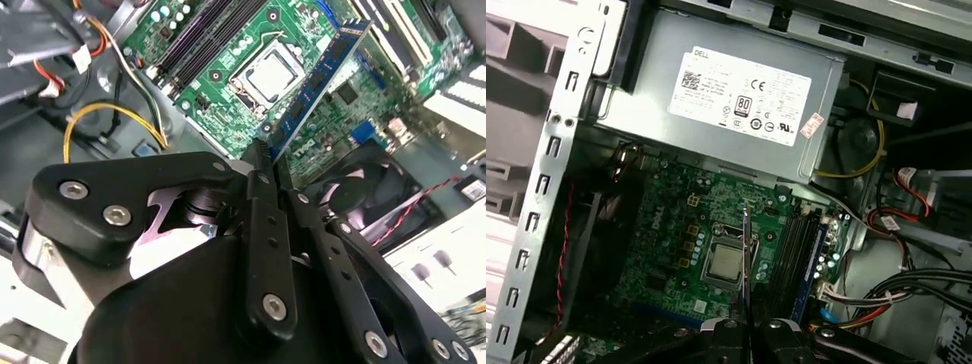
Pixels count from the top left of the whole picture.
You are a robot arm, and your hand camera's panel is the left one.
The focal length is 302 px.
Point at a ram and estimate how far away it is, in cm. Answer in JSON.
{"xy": [319, 80], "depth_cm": 15.0}
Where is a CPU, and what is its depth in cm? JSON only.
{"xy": [267, 76], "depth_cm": 28.8}
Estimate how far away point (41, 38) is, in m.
0.192
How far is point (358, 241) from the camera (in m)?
0.117
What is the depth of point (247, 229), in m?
0.089
